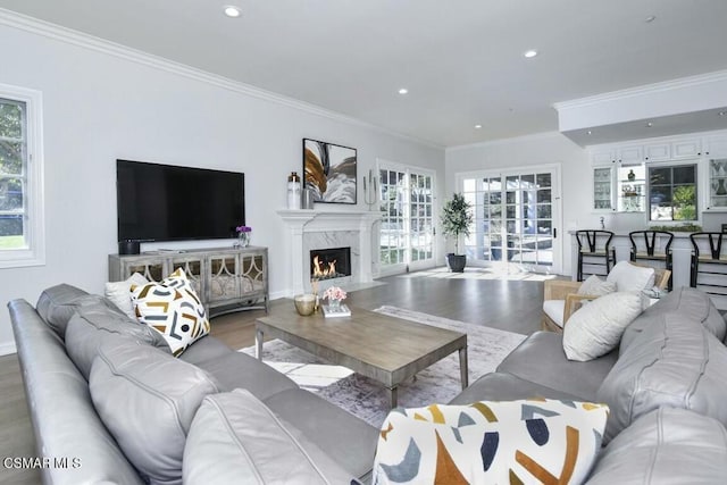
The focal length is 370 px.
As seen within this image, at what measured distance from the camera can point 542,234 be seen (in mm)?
7723

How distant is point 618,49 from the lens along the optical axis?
387cm

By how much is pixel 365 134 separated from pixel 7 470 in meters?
6.09

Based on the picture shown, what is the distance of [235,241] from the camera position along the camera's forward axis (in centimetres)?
478

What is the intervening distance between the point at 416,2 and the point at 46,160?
3.57 meters

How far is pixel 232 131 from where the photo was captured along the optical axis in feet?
15.5

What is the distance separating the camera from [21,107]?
3.30 meters

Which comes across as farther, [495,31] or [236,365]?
[495,31]

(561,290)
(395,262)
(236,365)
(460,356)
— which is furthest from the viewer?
(395,262)

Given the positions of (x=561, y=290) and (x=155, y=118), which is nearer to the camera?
(x=561, y=290)

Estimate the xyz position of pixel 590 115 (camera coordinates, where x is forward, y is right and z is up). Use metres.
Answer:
(5.44, 3.36, 1.89)

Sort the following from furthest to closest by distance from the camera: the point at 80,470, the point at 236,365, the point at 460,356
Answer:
the point at 460,356 → the point at 236,365 → the point at 80,470

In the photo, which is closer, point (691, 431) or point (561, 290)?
point (691, 431)

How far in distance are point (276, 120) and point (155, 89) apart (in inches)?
63.2

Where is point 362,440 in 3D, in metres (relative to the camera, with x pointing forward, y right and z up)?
(1.20, 0.00, -0.65)

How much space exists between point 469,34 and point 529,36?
60 cm

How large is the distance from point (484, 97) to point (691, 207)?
13.6ft

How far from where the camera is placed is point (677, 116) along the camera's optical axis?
195 inches

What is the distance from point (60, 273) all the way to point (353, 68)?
369cm

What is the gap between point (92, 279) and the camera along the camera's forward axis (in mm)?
3645

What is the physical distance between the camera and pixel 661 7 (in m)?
3.12

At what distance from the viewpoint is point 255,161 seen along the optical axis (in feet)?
16.4

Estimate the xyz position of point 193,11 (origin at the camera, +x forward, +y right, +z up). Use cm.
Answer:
(311, -144, 196)
